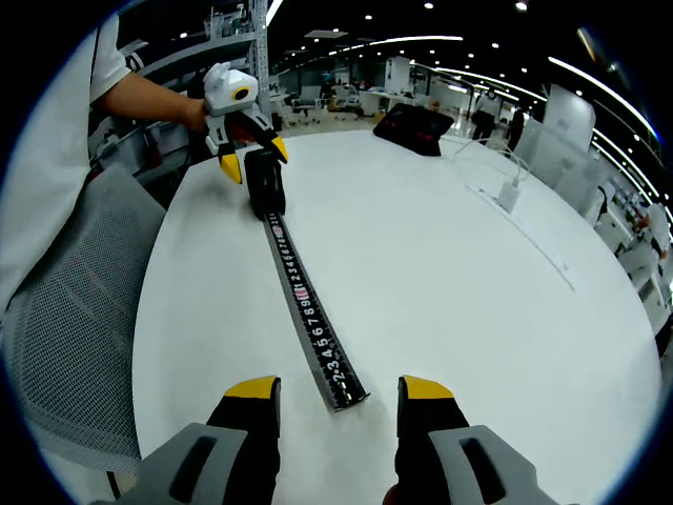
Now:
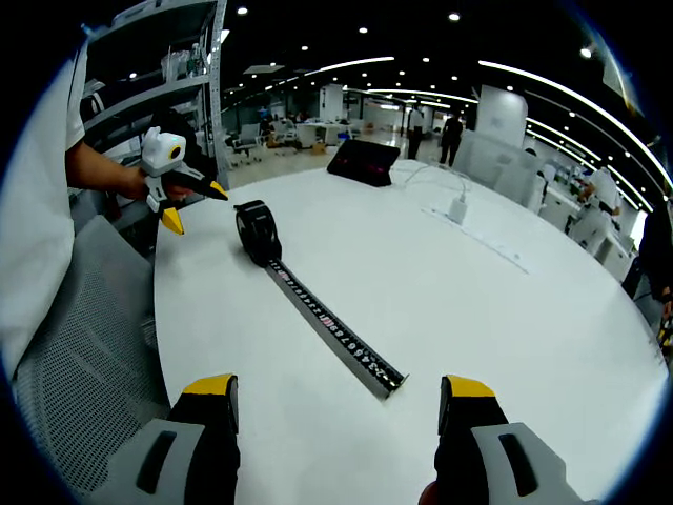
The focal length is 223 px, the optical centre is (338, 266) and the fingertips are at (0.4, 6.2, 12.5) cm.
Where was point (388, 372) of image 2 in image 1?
[348, 380]
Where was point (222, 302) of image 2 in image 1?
[210, 252]
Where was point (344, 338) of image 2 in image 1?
[312, 319]
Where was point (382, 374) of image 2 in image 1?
[340, 379]
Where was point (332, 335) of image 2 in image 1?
[300, 311]
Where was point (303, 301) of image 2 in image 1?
[284, 264]
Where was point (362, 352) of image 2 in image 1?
[326, 343]
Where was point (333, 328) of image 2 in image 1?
[305, 304]
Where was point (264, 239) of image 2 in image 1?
[267, 189]
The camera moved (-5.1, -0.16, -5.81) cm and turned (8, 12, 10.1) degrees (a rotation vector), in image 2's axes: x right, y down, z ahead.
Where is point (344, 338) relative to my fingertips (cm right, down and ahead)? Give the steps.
Same point in image 1: (312, 319)
Lens distortion: small
With the camera's turn undone = (312, 319) rotated by (-8, -12, -10.1) degrees = (274, 365)
Parallax in x = 274 - 344 = -70 px
Pixels from centre = 274 - 338 = -64 px
Depth = (focal length · move right - pixels from centre · move ahead) / parallax = (223 · (-5.1) - (-64) · (-5.81)) / (-70) = (-1137.3 - 371.84) / (-70) = -1509.14 / (-70) = 21.6 cm
Right of the camera ≈ 0.6 cm
Down from the camera ≈ 7.3 cm
Offset = (right, down, depth) - fingertips = (0.6, 7.3, 21.6) - (0.4, 6.2, 12.5) = (0.2, 1.1, 9.1) cm
Is that point where the fingertips would close? no
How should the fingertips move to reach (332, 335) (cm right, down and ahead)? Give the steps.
Same point in image 1: (300, 311)
Lens distortion: small
With the camera's turn undone = (300, 311) rotated by (-8, -12, -10.1) degrees = (259, 359)
Parallax in x = 259 - 332 = -73 px
Pixels from centre = 259 - 338 = -79 px
Depth = (focal length · move right - pixels from centre · move ahead) / parallax = (223 · (-5.1) - (-79) · (-5.81)) / (-73) = (-1137.3 - 458.99) / (-73) = -1596.29 / (-73) = 21.9 cm
Right of the camera ≈ -0.6 cm
Down from the camera ≈ 7.0 cm
Offset = (right, down, depth) - fingertips = (-0.6, 7.0, 21.9) - (0.4, 6.2, 12.5) = (-1.0, 0.8, 9.4) cm
Is that point where the fingertips would close? no
